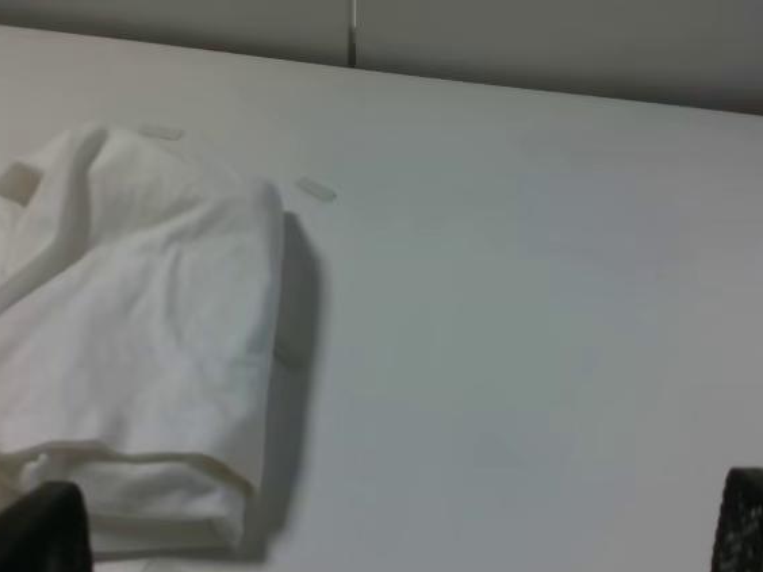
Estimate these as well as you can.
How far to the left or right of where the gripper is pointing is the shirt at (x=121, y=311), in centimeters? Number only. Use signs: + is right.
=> -12.4
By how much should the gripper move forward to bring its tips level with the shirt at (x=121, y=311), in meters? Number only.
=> 0.266
